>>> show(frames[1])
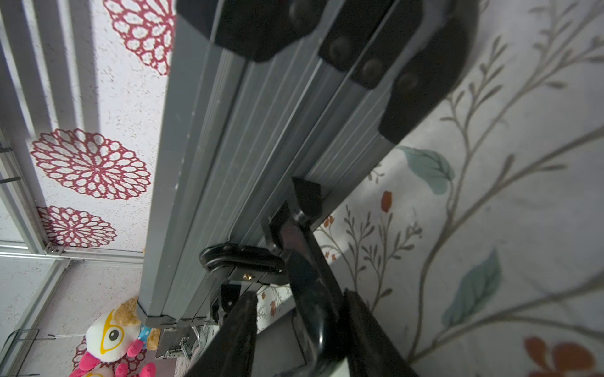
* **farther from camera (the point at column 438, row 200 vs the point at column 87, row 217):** The point at column 87, row 217.
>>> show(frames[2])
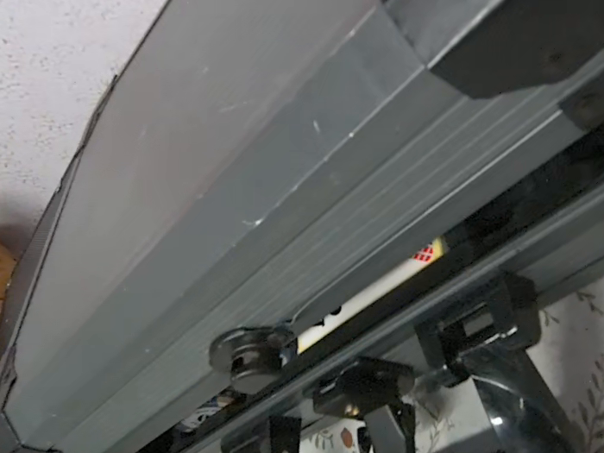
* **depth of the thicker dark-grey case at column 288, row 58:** 0.135 metres.
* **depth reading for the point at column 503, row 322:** 0.158 metres.
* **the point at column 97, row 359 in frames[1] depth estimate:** 0.535 metres.
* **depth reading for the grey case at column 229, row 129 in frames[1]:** 0.075 metres.
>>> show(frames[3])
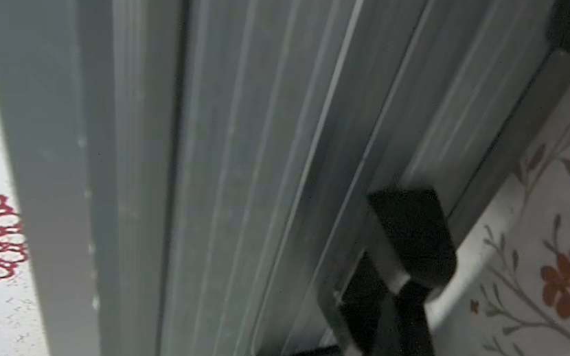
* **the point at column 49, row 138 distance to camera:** 0.075 metres.
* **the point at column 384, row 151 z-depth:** 0.086 metres.
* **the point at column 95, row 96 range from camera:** 0.068 metres.
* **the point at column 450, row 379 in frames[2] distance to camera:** 0.172 metres.
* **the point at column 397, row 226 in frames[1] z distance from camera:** 0.097 metres.
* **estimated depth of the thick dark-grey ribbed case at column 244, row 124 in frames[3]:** 0.076 metres.
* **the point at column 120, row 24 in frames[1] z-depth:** 0.320 metres.
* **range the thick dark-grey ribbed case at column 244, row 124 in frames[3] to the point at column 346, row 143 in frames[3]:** 0.018 metres.
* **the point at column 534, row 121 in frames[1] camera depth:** 0.065 metres.
